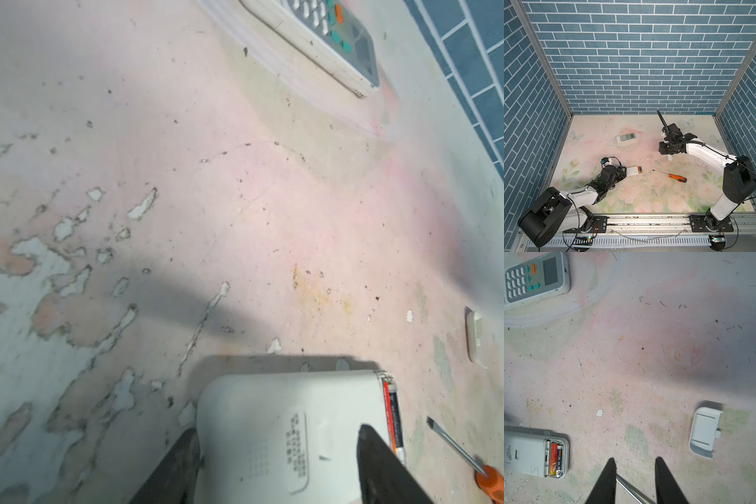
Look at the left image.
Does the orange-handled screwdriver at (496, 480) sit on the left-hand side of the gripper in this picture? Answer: No.
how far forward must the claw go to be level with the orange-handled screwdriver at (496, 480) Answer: 8.3 cm.
